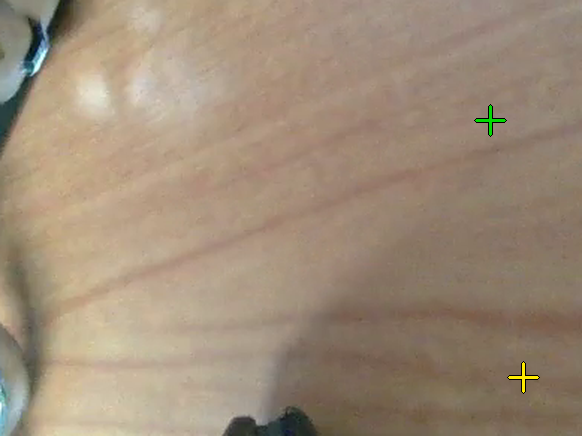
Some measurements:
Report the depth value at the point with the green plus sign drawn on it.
81 mm
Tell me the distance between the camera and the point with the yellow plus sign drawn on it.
80 mm
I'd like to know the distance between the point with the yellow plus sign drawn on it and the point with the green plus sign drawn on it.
35 mm
